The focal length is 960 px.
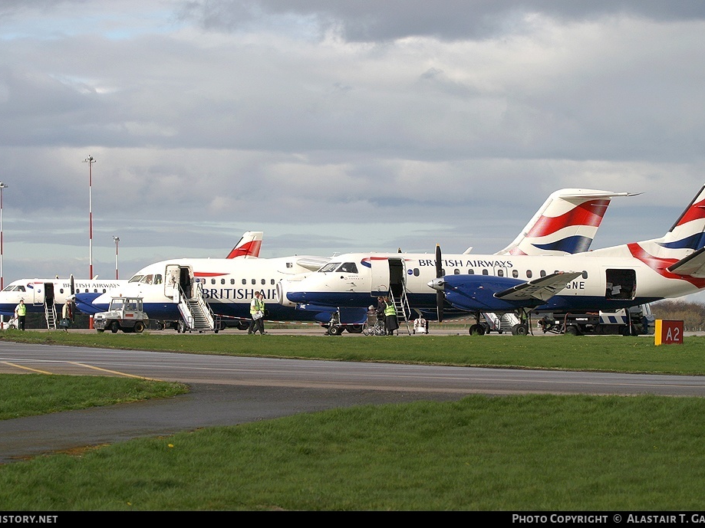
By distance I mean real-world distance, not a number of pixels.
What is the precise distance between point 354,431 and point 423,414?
5.49ft

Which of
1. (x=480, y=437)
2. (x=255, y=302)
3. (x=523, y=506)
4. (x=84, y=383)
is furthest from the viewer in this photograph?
(x=255, y=302)

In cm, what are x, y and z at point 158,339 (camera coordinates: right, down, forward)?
(-879, 340, 4359)

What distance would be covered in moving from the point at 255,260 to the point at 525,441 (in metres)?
49.6

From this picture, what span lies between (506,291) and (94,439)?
37.9 m

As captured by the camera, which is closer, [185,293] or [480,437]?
[480,437]

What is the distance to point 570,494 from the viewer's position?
9.11m

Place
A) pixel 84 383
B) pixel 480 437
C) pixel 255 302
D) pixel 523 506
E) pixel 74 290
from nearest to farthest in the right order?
pixel 523 506 → pixel 480 437 → pixel 84 383 → pixel 255 302 → pixel 74 290

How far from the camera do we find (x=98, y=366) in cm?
2622

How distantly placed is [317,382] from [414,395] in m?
3.49

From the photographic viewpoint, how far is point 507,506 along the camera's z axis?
344 inches

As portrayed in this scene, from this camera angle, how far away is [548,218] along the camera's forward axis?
5761 centimetres

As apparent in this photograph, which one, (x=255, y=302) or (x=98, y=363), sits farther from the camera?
(x=255, y=302)

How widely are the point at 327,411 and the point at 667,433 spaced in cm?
510

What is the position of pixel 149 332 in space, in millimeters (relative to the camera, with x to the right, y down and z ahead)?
(-12093, 4108, 57271)

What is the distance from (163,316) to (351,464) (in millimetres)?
49385

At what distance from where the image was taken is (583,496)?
9040 mm

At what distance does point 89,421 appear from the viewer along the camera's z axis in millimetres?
15044

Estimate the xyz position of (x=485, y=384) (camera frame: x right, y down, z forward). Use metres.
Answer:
(2.84, 2.56, 20.45)

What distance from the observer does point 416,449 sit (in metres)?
12.0

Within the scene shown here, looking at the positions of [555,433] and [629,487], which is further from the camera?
[555,433]

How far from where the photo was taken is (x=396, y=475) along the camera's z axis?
1027 cm

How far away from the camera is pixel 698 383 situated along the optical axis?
69.6 feet
